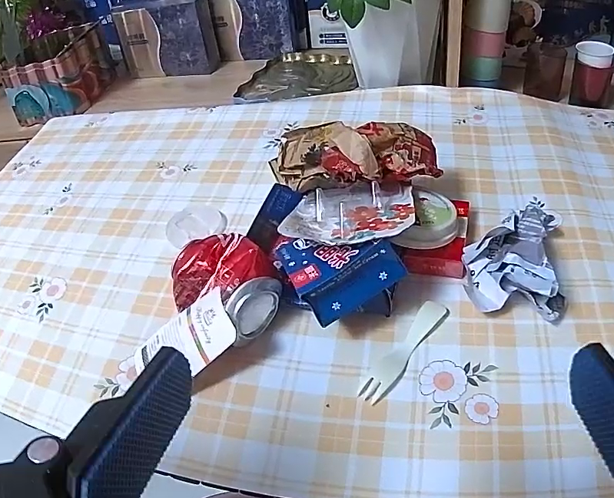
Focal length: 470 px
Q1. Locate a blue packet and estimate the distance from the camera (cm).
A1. (343, 270), 35.6cm

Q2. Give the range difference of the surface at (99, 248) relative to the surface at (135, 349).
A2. 10.9cm

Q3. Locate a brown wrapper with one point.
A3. (355, 151)

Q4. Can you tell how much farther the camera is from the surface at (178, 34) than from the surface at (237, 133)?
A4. 19.7cm

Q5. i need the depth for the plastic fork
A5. 38.6cm

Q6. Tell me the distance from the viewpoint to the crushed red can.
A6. 42.5cm

